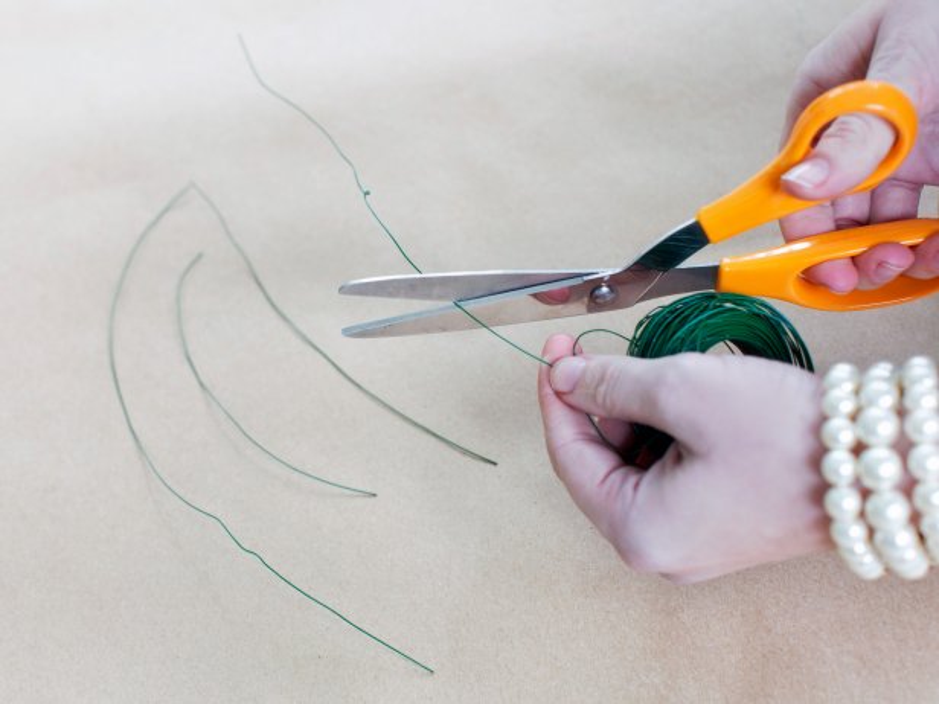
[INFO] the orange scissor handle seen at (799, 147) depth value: 405 millimetres
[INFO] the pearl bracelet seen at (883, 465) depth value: 357 millimetres
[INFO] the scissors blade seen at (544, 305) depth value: 444 millimetres
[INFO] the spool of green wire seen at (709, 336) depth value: 441 millimetres
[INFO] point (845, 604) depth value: 433 millimetres
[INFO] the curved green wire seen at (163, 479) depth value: 471 millimetres
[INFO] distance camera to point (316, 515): 460 millimetres
